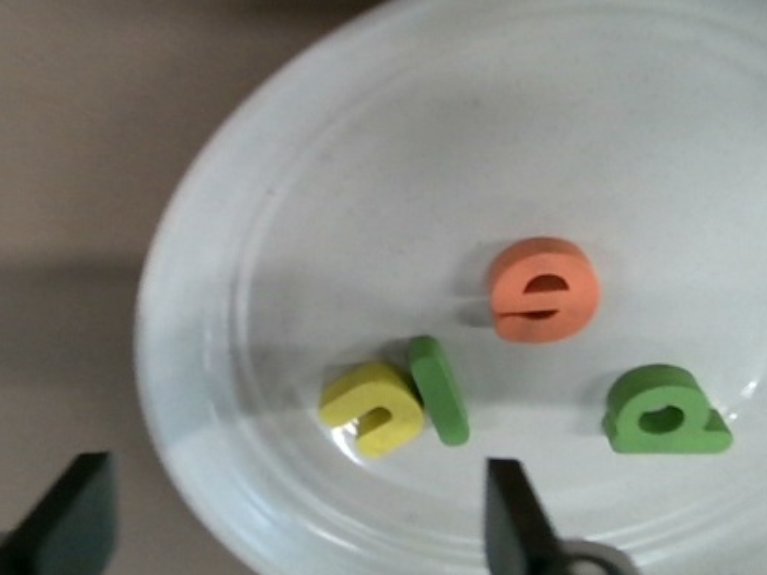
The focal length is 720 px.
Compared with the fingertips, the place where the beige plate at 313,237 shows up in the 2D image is higher.
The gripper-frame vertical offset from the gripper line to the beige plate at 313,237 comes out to 5 cm up.
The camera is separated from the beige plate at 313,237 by 17 cm.
